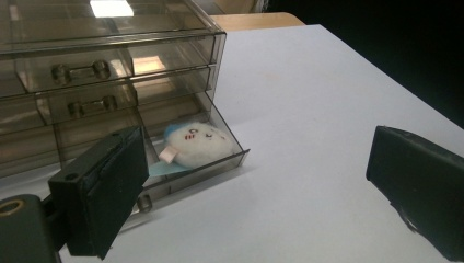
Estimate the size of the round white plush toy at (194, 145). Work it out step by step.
Actual size: about 6.1 cm
Edges: (166, 145), (232, 145)
Apparent size = 232 - 166 = 66 px
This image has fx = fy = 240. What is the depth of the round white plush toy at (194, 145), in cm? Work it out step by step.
Depth = focal length * actual size / apparent size = 240 * 6.1 / 66 = 22.2 cm
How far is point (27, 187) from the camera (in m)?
0.19
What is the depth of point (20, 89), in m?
0.16
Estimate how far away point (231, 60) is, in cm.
37.9
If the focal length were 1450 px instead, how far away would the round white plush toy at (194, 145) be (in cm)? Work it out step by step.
Depth = focal length * actual size / apparent size = 1450 * 6.1 / 66 = 134.0 cm
